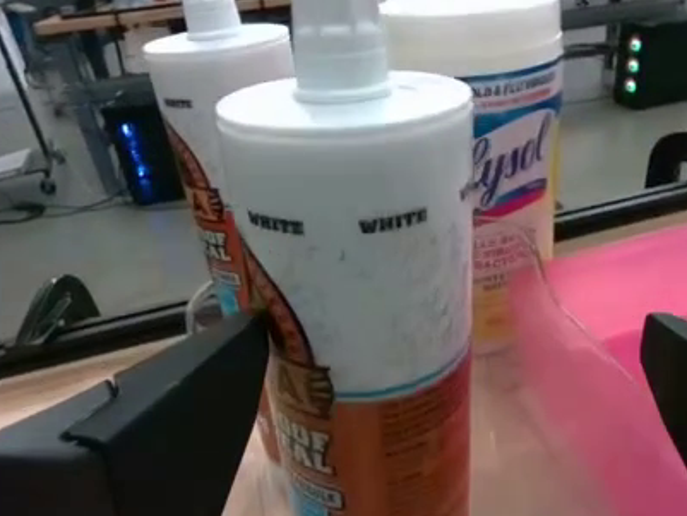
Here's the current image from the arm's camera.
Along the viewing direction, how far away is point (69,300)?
45.2 cm
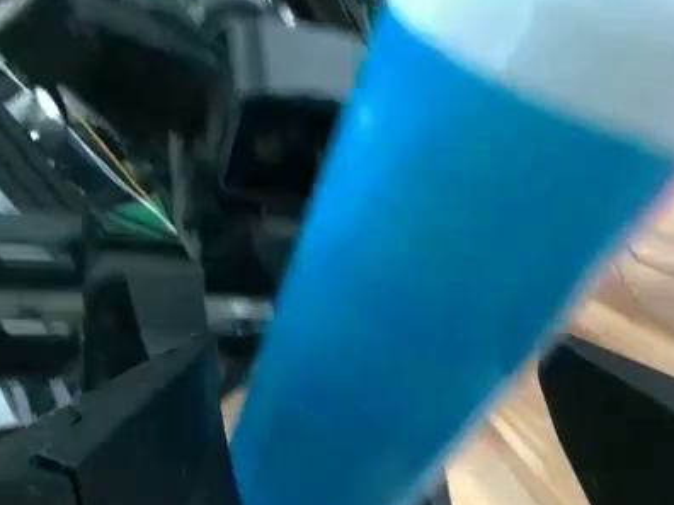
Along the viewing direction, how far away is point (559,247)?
7.1 cm
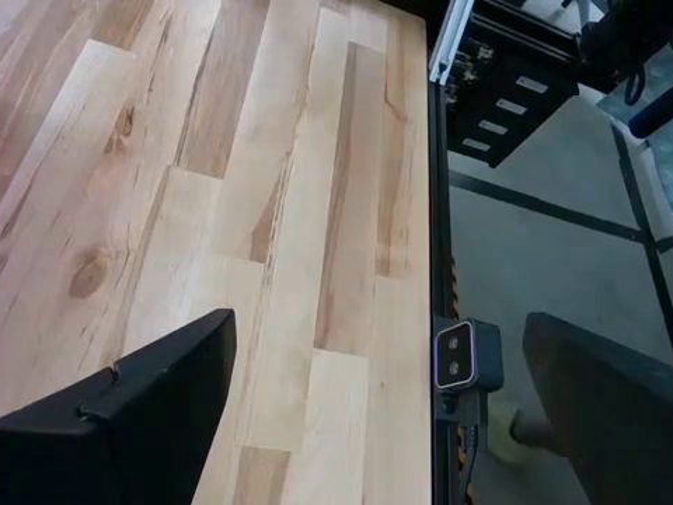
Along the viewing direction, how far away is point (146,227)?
33.1 cm
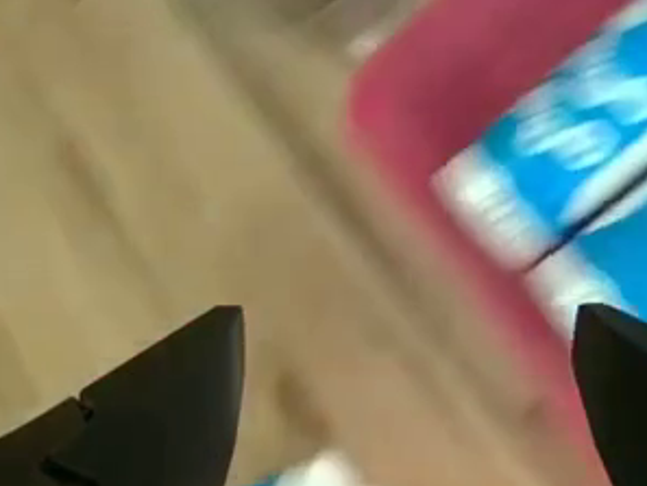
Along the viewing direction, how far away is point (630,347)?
8.8 cm
